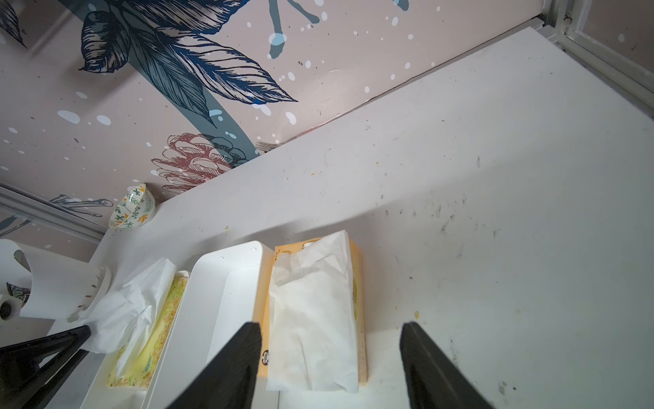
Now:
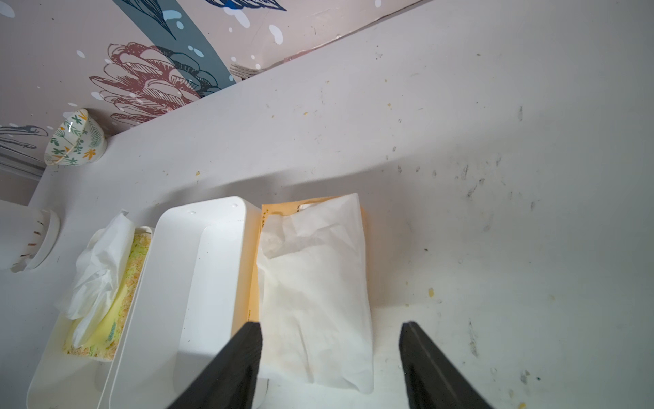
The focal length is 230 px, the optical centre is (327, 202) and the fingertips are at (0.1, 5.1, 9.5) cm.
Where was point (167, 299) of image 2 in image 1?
[195, 334]
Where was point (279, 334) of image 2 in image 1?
[285, 350]
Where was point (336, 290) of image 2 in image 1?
[329, 307]
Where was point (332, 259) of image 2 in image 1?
[326, 282]
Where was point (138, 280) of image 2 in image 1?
[174, 316]
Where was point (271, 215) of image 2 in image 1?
[282, 254]
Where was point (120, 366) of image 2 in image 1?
[154, 391]
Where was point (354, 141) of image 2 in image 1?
[350, 192]
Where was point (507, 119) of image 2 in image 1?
[469, 167]
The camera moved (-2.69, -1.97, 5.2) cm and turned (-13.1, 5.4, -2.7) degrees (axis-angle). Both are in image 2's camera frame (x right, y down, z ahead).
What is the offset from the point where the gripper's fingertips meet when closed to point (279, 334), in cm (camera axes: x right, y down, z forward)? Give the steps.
In image 1: (285, 350)
Lens distortion: small
Without the rotation = (285, 350) rotated by (13.1, -5.4, 2.7) degrees = (263, 284)
Parallax in y = 284 − 334 = -50 px
Pixels from centre = 284 − 202 = 82 px
Depth = (focal length × move down − pixels from centre × move ahead) / parallax = (230 × (-1.97) − 82 × 5.2) / (-50) = (-453.1 − 426.4) / (-50) = -879.5 / (-50) = 17.6 cm
Right of the camera ≈ -3.7 cm
Down from the camera ≈ 9.5 cm
Offset = (right, down, depth) − fingertips = (-3.7, 9.5, 17.6) − (0.1, 5.1, 9.5) = (-3.8, 4.4, 8.1) cm
Between the fingers? no
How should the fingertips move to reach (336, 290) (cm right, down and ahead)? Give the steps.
In image 1: (329, 307)
Lens distortion: small
Without the rotation = (329, 307) rotated by (13.1, -5.4, 2.7) degrees = (304, 248)
Parallax in y = 248 − 290 = -42 px
Pixels from centre = 248 − 202 = 46 px
Depth = (focal length × move down − pixels from centre × move ahead) / parallax = (230 × (-1.97) − 46 × 5.2) / (-42) = (-453.1 − 239.2) / (-42) = -692.3 / (-42) = 16.5 cm
Right of the camera ≈ 0.6 cm
Down from the camera ≈ 5.9 cm
Offset = (right, down, depth) − fingertips = (0.6, 5.9, 16.5) − (0.1, 5.1, 9.5) = (0.5, 0.8, 7.0) cm
Between the fingers? no
